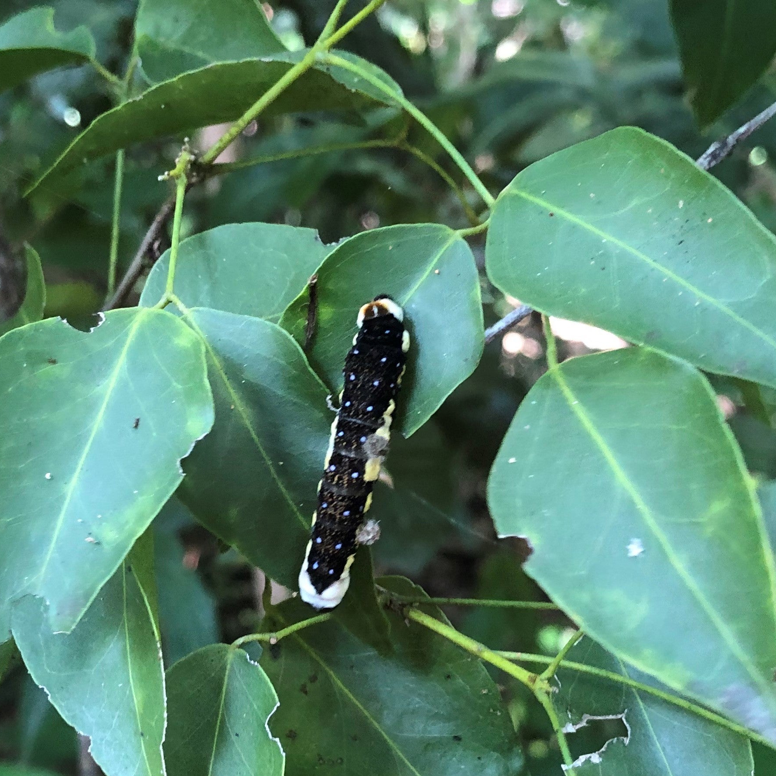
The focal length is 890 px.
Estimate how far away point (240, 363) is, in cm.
12.2
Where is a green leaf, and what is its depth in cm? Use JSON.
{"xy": [672, 270], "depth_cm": 10.5}
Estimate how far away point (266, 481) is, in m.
0.125
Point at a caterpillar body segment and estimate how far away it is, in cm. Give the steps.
Position in the image: (354, 452)
Edges: (318, 608), (388, 298)
Apparent size = √((388 − 318)² + (608 − 298)²) = 318 px
Physical size ≈ 4.6 cm
Depth = focal length × physical size ÷ apparent size = 890 × 4.6 ÷ 318 = 12.9 cm
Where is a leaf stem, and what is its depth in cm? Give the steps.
Position in the image: (420, 120)
Edges: (327, 54), (495, 201)
Apparent size = √((495 − 327)² + (201 − 54)²) = 223 px
Physical size ≈ 3.1 cm
Depth = focal length × physical size ÷ apparent size = 890 × 3.1 ÷ 223 = 12.4 cm
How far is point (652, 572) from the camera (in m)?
0.095
